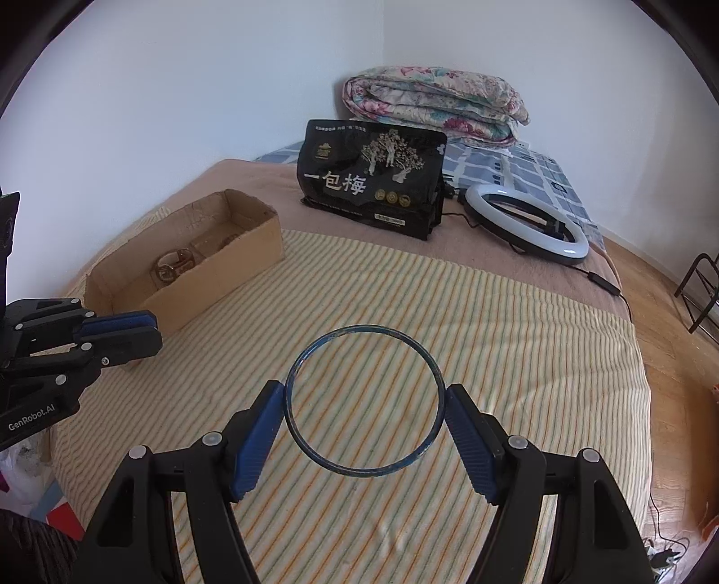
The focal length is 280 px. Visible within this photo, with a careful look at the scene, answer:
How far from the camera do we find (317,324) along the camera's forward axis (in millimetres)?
266

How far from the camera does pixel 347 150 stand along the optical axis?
36.4 cm

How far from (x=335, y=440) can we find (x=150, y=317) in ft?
0.513

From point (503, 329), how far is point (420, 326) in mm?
89

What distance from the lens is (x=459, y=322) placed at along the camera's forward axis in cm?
26.5

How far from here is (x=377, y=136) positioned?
32.8 centimetres

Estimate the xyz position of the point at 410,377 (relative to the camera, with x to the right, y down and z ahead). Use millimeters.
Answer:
(42, 56, 229)

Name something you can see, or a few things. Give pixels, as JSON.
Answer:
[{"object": "thin dark blue bangle", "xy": [365, 330]}]

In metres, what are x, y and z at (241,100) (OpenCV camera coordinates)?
(-0.351, -0.617, 0.572)

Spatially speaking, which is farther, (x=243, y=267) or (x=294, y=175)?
(x=294, y=175)

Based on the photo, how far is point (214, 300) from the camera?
282 millimetres

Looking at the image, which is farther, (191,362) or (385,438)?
(191,362)

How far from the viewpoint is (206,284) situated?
260 mm

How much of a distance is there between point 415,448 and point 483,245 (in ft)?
0.995

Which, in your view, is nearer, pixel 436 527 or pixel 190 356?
pixel 436 527

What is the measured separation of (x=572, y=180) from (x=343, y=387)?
1651mm

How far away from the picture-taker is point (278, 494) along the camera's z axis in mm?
162

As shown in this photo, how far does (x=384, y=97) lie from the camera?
0.863m
